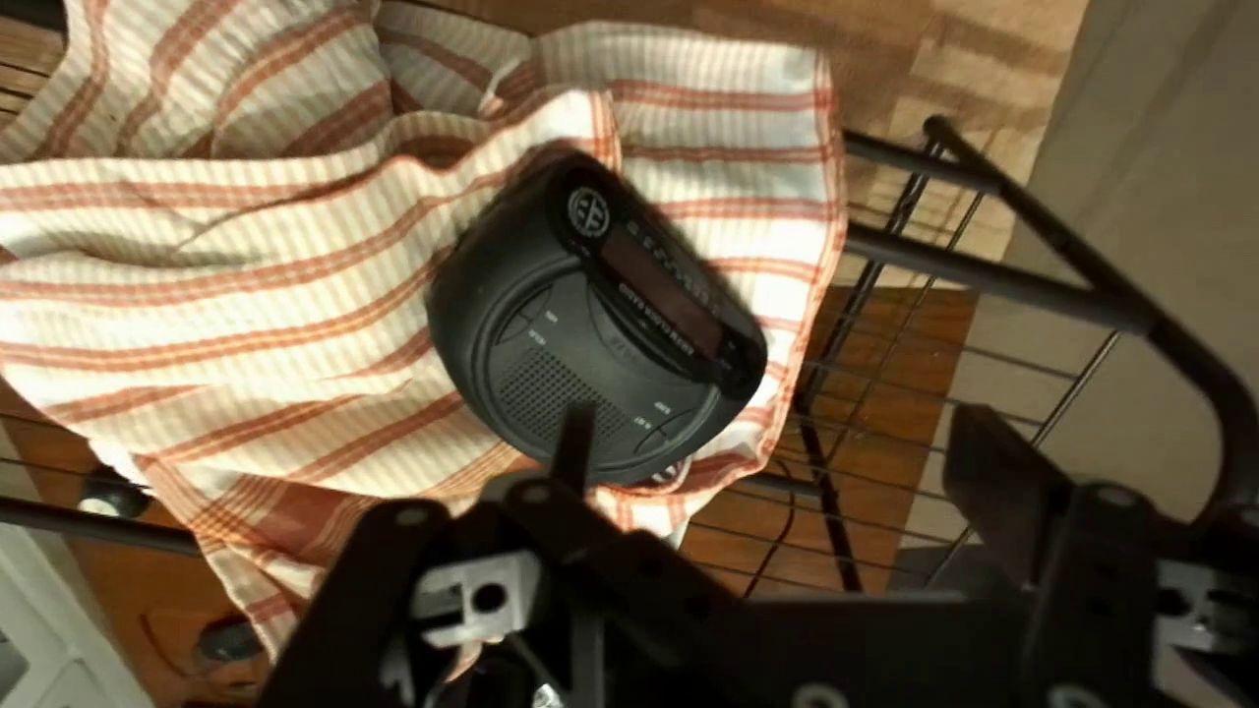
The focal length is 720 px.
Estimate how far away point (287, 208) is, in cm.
24.1
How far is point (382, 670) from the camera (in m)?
0.082
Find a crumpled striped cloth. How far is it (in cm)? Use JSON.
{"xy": [246, 324], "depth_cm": 26.3}
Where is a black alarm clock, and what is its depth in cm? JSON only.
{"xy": [600, 324], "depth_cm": 28.0}
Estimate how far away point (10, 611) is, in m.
0.955
